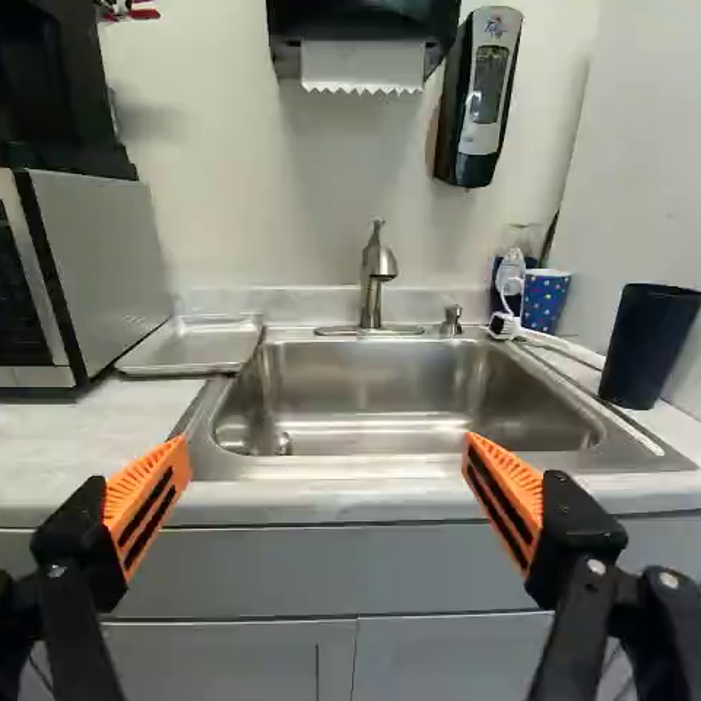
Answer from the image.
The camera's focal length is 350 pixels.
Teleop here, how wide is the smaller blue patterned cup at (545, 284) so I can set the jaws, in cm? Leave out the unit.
8.3
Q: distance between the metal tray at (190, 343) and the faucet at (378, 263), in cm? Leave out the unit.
44.9
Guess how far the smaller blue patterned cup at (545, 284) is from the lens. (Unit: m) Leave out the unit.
0.721
